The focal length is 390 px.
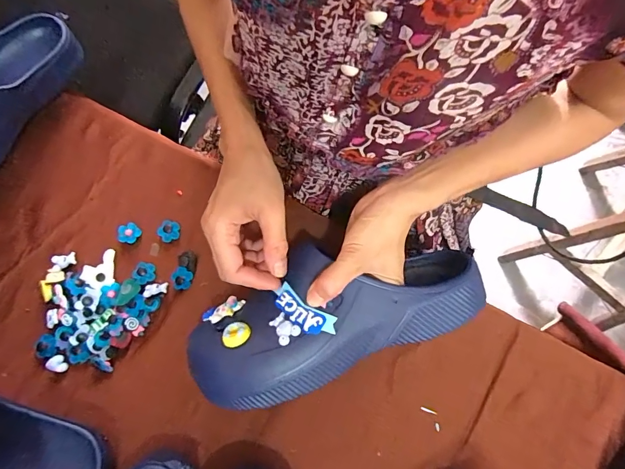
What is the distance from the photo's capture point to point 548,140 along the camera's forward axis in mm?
341

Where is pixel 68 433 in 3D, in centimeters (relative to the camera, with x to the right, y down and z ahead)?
(-24.8, 20.1, 39.1)

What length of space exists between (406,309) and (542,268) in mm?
910

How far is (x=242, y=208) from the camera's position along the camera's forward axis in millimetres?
314

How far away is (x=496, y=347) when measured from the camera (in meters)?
0.406

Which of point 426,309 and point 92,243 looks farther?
point 92,243

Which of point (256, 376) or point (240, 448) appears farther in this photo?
point (240, 448)

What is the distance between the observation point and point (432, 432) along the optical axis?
1.300ft

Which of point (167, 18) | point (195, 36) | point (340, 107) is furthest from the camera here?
point (167, 18)

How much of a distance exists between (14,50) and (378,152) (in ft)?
1.630

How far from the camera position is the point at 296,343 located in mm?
314

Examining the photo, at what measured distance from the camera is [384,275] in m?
0.329

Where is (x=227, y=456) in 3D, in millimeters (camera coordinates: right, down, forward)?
(-88, 230, 400)

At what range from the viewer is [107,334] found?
422 millimetres

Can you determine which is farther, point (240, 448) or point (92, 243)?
point (92, 243)

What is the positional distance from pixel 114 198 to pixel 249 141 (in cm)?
24.4

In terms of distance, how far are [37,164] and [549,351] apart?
0.634m

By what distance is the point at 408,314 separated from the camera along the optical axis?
1.072ft

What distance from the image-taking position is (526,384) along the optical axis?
1.312ft

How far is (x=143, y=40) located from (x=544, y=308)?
122.2 cm

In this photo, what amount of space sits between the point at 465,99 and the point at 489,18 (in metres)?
0.051

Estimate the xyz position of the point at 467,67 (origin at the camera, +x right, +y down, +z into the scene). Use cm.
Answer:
(9.0, -9.7, 22.4)

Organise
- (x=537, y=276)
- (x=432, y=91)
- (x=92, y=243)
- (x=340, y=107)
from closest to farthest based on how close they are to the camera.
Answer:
1. (x=432, y=91)
2. (x=340, y=107)
3. (x=92, y=243)
4. (x=537, y=276)
